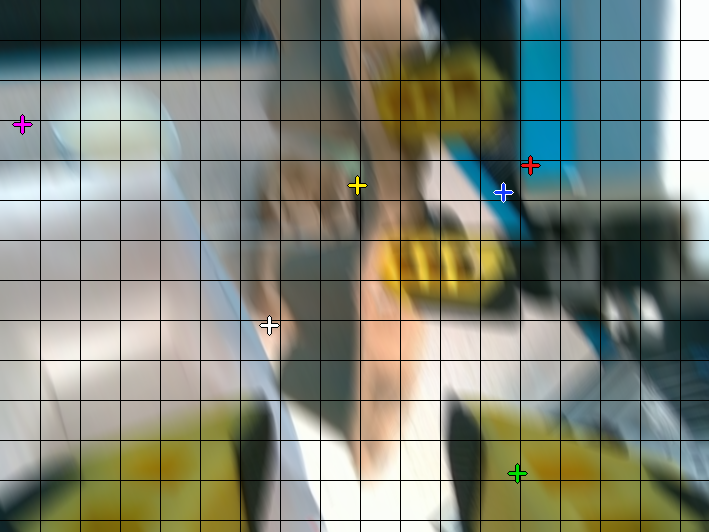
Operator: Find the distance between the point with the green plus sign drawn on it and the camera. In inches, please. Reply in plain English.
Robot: Around 2.4 in.
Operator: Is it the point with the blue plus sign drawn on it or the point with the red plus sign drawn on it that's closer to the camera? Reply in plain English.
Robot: It's the point with the red plus sign drawn on it.
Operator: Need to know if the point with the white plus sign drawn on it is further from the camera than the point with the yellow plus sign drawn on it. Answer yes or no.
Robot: no
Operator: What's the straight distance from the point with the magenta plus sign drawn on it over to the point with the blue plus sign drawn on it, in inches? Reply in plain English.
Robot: That's roughly 28.5 in.
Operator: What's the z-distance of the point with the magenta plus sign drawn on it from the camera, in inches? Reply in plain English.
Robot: The depth is 19.7 in.
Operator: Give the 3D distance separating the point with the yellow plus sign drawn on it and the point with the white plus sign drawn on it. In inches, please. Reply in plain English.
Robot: I'd say 9.4 in.
